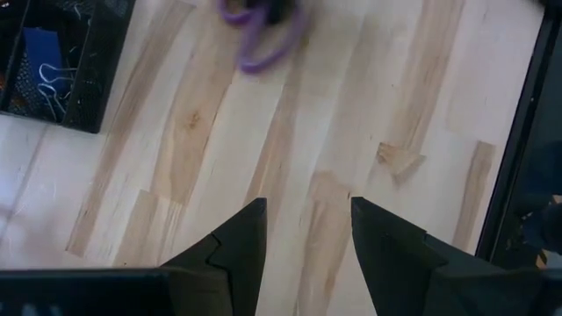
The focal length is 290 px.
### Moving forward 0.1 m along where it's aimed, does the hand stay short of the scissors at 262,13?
yes

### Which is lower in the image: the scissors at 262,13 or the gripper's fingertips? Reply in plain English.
In the image, the gripper's fingertips appear lower than the scissors at 262,13.

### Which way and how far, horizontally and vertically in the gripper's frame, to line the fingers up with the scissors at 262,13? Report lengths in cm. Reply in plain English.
The sideways and vertical offset from the gripper's axis to the scissors at 262,13 is 2.9 cm left and 9.1 cm up.

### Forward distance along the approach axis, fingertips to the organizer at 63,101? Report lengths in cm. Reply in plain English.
The axial distance from the jaws to the organizer at 63,101 is 13.0 cm.

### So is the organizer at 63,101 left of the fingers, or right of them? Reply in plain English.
For alignment with the organizer at 63,101, the direction of travel is left.

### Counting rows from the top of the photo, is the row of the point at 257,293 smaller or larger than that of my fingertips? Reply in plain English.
The row number is larger for the point at 257,293.

